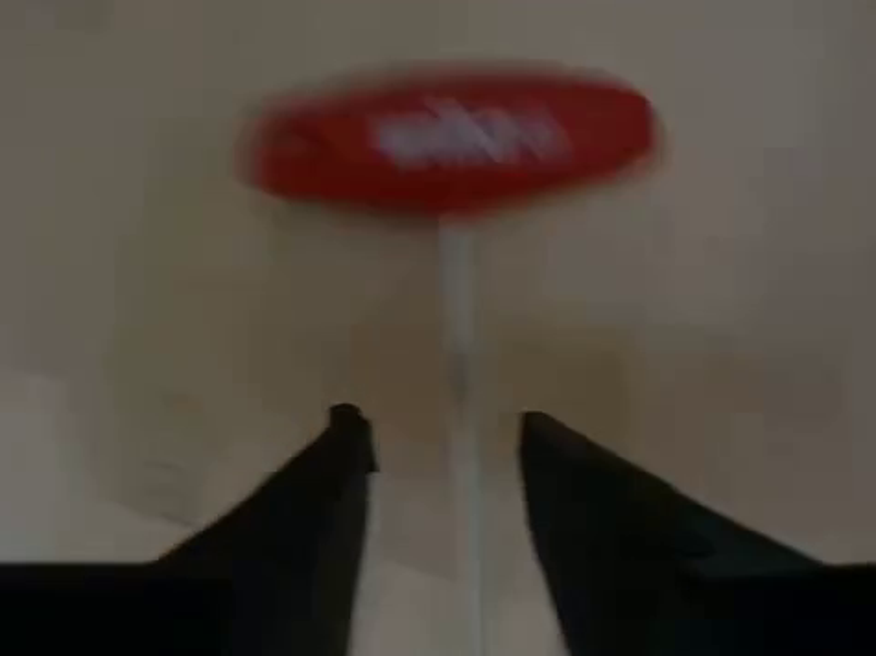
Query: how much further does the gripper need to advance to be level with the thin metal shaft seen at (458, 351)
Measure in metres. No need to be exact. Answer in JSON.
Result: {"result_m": 0.03}
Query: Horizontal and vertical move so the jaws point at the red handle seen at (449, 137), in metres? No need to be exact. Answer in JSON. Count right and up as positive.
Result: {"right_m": 0.00, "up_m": 0.05}
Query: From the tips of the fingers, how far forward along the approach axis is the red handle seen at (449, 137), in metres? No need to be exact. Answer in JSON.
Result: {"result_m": 0.03}
